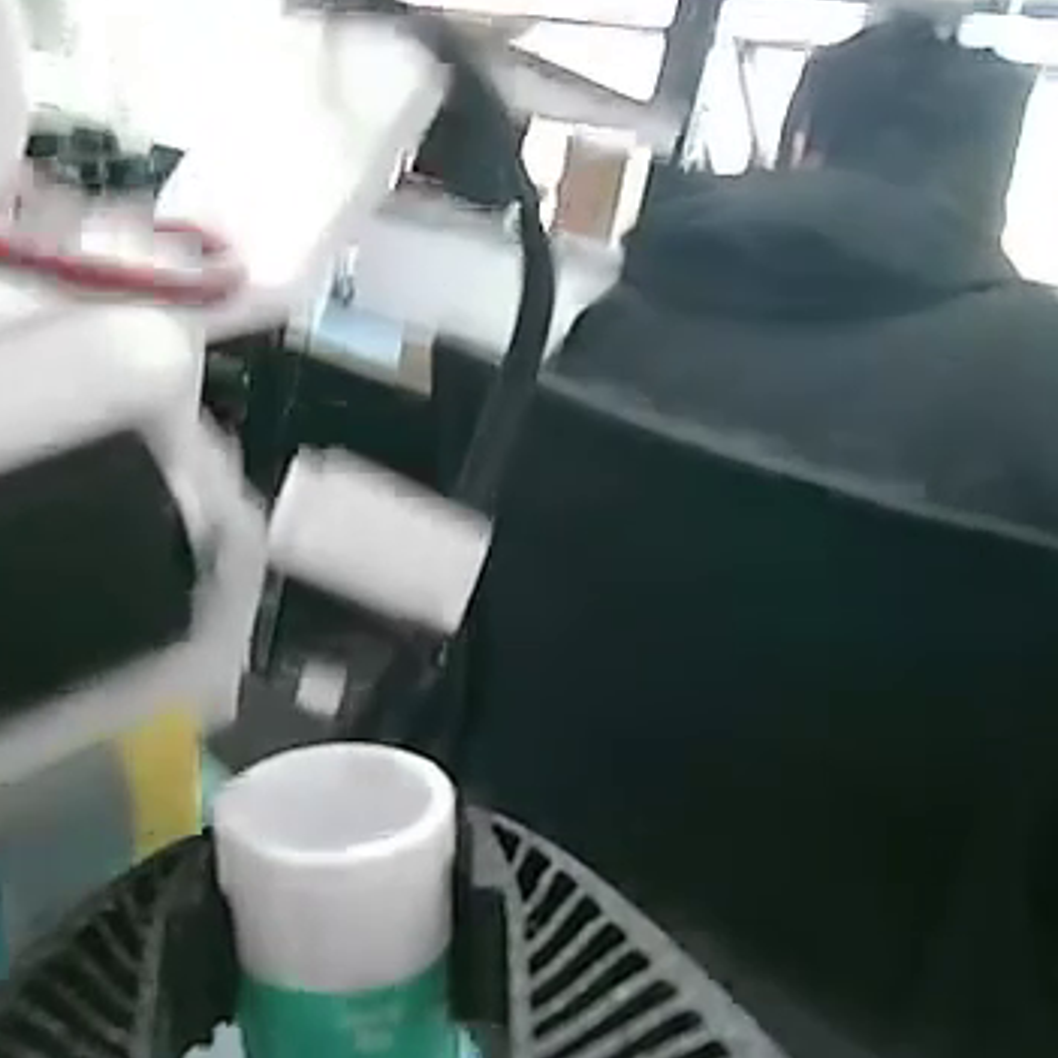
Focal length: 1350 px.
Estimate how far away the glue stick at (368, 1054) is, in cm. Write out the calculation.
Physical span ~ 2.0 cm
Endpoints: (249, 1057), (457, 1053)
Apparent span = sqrt((457 - 249)**2 + (1057 - 1053)**2) = 208 px
Distance = focal length * physical span / apparent span = 1350 * 2.0 / 208 = 13.0 cm
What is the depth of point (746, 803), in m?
0.787
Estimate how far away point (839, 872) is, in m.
0.767
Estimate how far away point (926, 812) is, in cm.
72.6
